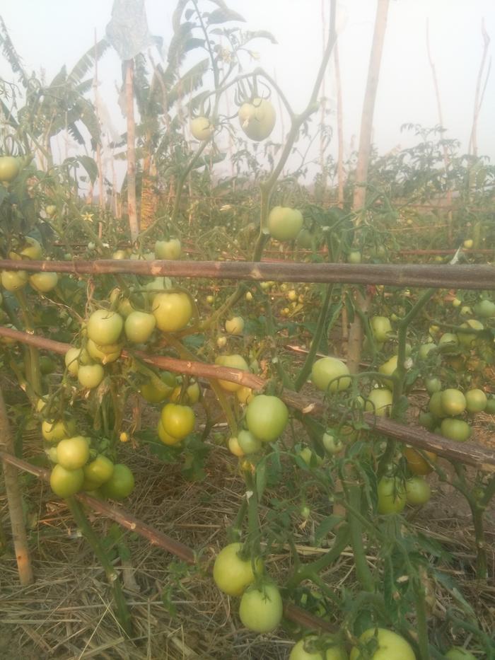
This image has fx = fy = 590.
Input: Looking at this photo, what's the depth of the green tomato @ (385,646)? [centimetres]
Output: 60.0 cm
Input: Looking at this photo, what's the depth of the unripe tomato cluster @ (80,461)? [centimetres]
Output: 81.8 cm
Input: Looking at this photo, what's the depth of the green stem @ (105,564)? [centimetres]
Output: 95.0 cm
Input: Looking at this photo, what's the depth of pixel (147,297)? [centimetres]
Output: 75.6 cm
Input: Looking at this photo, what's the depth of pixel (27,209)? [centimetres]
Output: 91.7 cm
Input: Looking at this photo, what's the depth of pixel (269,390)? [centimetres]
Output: 66.5 cm
